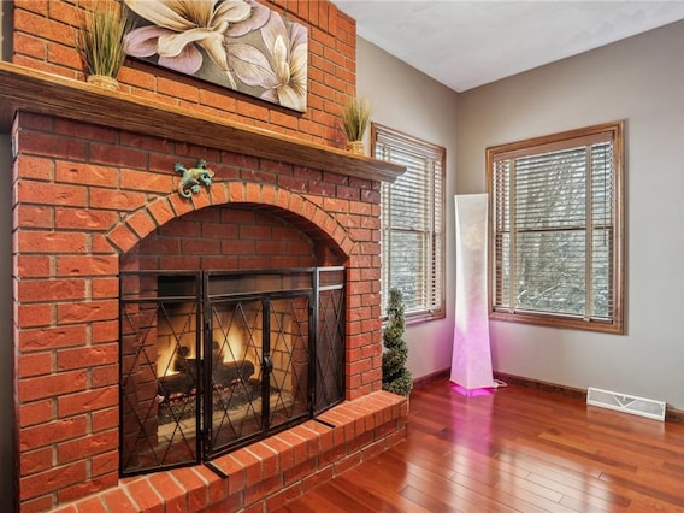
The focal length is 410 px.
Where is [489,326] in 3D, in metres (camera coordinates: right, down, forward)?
(1.37, 0.66, 3.88)

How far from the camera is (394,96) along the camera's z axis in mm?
3360

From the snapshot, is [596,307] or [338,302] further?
[596,307]

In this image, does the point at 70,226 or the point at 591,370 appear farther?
the point at 591,370

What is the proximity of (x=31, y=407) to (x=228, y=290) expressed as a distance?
33.2 inches

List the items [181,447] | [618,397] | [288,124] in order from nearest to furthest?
[181,447] → [288,124] → [618,397]

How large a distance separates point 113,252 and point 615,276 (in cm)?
338

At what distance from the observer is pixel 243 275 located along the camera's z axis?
2005 millimetres

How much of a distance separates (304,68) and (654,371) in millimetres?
3190

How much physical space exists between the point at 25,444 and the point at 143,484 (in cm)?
46

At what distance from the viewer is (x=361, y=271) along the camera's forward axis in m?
2.62

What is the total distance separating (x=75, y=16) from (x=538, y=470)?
9.93 ft

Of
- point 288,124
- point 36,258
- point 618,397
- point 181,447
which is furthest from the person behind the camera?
point 618,397

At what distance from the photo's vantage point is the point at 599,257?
3301mm

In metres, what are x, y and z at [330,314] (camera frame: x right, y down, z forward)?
(-0.07, 0.35, 2.48)

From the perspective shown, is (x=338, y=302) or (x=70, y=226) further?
(x=338, y=302)

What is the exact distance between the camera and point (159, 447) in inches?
70.4

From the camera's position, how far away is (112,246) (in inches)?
62.3

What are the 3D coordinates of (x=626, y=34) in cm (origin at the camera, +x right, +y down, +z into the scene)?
(209, -163, 310)

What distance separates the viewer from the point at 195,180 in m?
1.78

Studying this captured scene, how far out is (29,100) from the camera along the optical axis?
135 cm

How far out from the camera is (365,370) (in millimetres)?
2635

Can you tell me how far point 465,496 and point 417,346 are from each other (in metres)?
1.64
